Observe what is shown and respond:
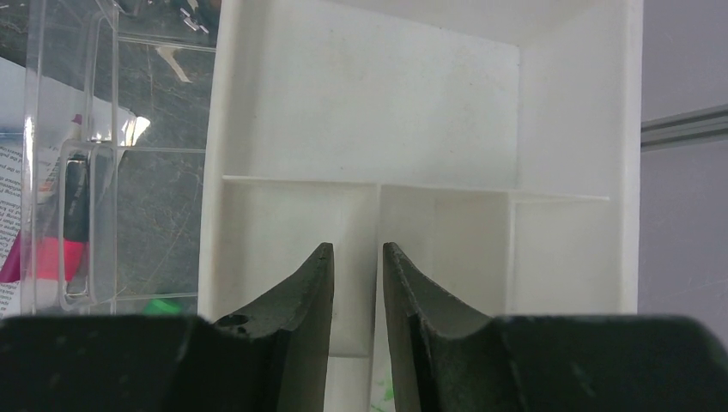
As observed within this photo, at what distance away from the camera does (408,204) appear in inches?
7.26

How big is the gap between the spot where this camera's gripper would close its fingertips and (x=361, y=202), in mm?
20

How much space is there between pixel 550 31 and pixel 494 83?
0.036 metres

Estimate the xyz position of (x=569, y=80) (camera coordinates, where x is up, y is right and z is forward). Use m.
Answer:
(0.062, 0.101, 0.179)

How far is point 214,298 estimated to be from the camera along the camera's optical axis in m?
0.137

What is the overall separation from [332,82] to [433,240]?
9.2 cm

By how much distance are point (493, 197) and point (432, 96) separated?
70 mm

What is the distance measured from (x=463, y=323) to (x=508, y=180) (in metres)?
0.152

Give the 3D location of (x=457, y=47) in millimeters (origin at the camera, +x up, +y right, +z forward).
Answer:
(85, 51, 197)

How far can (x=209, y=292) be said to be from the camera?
0.136m

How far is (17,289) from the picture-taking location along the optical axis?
0.291m

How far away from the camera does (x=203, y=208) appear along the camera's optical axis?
13.7cm

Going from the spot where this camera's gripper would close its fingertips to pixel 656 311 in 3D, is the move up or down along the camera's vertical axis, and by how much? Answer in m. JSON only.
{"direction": "down", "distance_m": 0.090}

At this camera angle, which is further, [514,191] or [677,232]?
[677,232]

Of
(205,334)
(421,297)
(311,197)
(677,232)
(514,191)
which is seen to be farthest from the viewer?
(677,232)

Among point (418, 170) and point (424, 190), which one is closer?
point (424, 190)

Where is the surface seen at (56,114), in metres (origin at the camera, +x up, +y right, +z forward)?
(0.076, -0.250, 0.300)

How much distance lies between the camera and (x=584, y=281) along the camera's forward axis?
0.166 meters

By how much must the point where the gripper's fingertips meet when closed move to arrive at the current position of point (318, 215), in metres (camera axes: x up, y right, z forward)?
(0.013, -0.018, 0.020)

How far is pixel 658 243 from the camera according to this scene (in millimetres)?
417

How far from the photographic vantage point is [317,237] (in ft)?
0.554

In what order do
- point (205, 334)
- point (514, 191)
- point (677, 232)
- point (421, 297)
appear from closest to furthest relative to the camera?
point (205, 334) < point (421, 297) < point (514, 191) < point (677, 232)

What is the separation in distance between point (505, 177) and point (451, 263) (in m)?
0.064

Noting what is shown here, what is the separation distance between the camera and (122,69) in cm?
32.3

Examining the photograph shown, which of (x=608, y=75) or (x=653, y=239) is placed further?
(x=653, y=239)

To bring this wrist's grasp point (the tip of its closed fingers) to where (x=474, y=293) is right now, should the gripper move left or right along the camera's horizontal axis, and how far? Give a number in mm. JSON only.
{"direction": "right", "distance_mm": 49}

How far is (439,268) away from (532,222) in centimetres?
5.7
